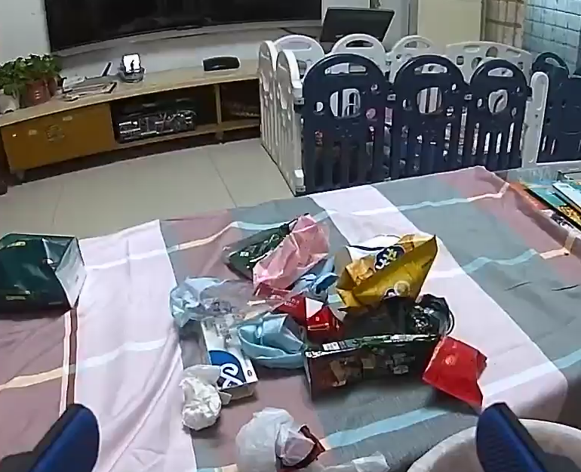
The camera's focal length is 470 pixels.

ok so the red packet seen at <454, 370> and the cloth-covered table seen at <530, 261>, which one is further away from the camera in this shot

The cloth-covered table

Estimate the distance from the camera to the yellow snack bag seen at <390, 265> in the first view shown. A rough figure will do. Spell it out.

Four hundred ninety-four millimetres

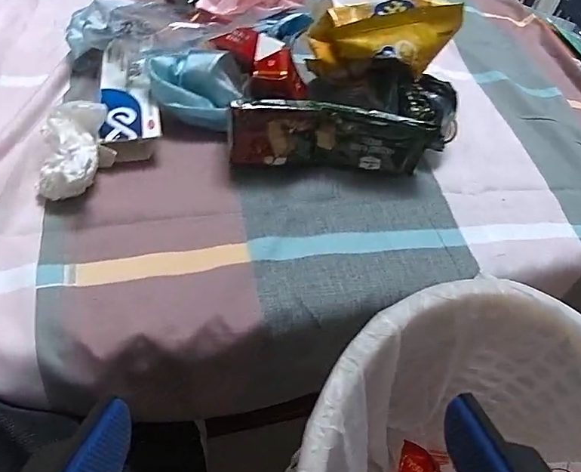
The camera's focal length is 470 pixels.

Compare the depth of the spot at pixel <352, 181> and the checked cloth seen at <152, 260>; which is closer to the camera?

The checked cloth seen at <152, 260>

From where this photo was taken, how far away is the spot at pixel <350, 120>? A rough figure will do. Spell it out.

Three hundred millimetres

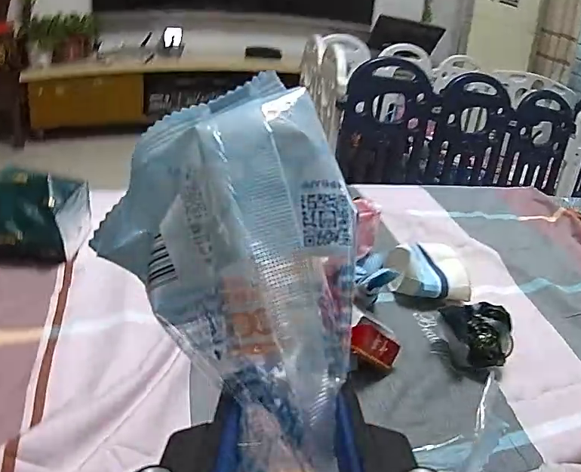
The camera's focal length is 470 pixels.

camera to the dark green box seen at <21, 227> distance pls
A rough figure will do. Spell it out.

Four hundred sixty-six millimetres

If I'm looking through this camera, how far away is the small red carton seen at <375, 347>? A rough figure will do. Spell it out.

Three hundred eighty millimetres

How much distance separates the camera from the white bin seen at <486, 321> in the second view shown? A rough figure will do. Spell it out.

Two hundred ninety-four millimetres

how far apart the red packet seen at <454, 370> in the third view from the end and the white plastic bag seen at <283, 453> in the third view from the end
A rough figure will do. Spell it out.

One hundred ninety-eight millimetres

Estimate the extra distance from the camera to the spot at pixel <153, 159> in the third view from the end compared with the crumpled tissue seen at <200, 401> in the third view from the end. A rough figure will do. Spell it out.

Two thousand twenty-four millimetres

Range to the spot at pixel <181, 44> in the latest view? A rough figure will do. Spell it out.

Two thousand three hundred sixty-eight millimetres

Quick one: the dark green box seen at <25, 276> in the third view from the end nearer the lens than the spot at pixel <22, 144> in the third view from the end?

Yep

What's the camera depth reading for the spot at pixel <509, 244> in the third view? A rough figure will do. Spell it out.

Six hundred forty-six millimetres

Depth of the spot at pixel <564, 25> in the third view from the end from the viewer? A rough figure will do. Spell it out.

Two thousand four hundred twenty-four millimetres

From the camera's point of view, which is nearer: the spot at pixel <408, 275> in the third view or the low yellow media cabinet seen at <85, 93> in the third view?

The spot at pixel <408, 275> in the third view

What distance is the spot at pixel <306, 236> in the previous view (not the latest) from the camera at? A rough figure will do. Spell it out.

Two hundred eighty-six millimetres

